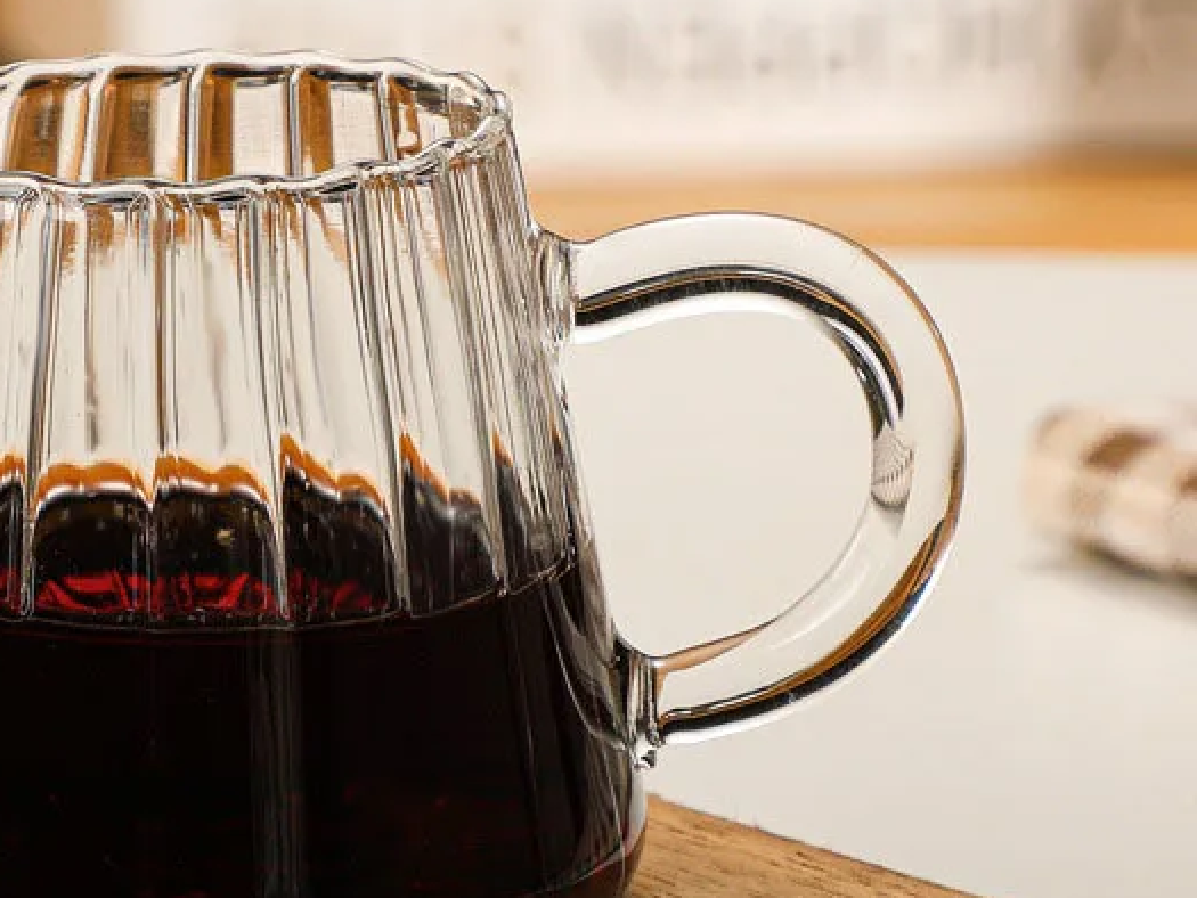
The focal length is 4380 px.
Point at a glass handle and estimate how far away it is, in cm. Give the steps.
Pixel: (894, 418)
Opposite edges: (758, 217), (831, 682)
Size in pixels = √((831 - 758)² + (682 - 217)²) = 471 px
Actual size ≈ 3.9 cm
Depth = focal length · actual size / size in pixels = 4380 · 3.9 / 471 = 36.3 cm
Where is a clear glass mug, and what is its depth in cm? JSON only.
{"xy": [242, 539], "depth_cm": 34.5}
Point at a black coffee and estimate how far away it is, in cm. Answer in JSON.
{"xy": [165, 769], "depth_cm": 34.0}
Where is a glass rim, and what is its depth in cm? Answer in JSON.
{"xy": [106, 64], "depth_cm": 38.8}
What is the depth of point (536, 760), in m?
0.354
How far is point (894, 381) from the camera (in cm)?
36.4
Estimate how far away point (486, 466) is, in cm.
35.7
